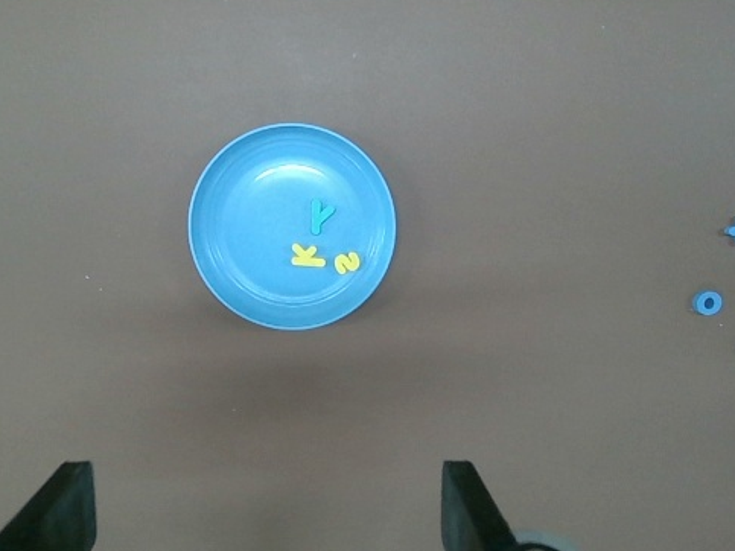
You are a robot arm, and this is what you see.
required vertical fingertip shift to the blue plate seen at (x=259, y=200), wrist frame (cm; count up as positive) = 8
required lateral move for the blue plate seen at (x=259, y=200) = left
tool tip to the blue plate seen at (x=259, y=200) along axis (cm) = 42
